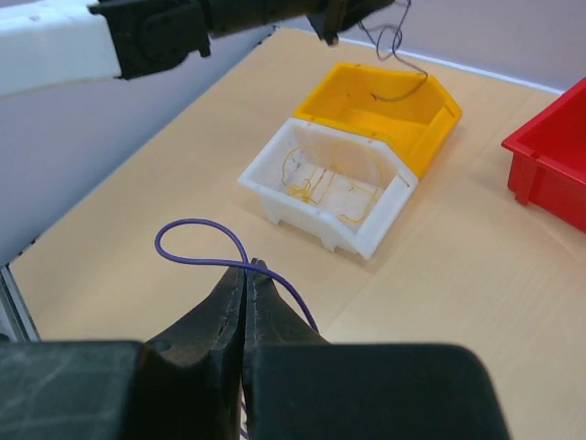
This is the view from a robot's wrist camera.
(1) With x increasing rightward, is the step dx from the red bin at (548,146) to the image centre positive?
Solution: no
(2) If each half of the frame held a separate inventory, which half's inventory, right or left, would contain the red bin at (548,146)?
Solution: right
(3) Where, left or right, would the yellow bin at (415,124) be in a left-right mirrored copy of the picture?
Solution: left
